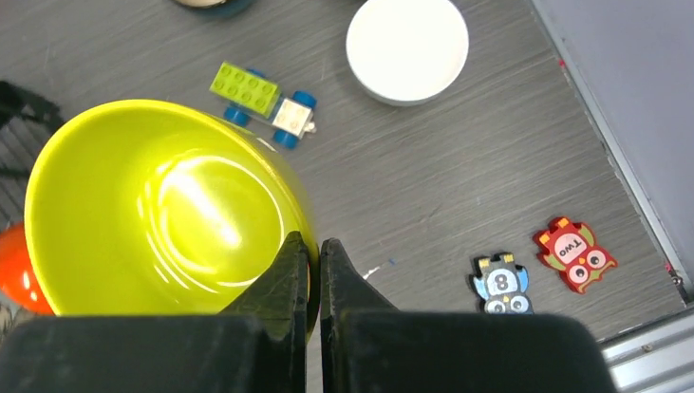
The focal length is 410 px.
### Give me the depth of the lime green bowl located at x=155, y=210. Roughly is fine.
Around 7 inches.

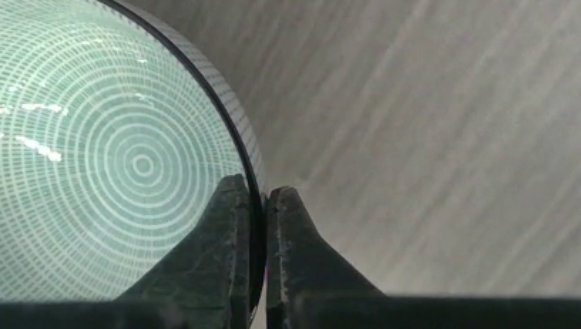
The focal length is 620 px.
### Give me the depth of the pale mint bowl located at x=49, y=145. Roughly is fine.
Around 7 inches.

